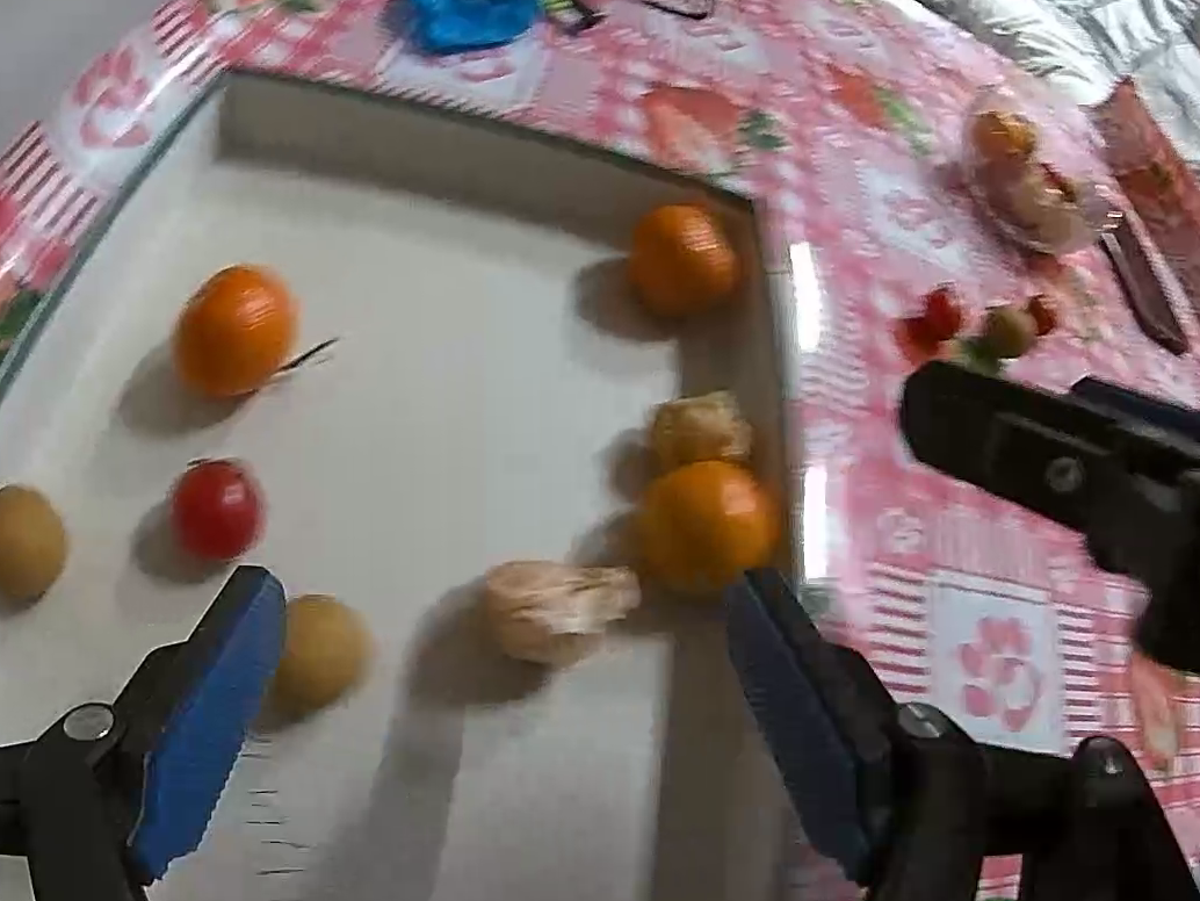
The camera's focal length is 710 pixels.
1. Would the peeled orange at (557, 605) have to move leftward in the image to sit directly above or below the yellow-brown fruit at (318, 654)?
yes
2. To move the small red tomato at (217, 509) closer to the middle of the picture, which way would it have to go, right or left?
right
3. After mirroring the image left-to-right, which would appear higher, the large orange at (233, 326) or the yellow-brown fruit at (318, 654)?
the large orange
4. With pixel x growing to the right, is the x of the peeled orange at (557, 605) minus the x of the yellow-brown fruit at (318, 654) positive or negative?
positive
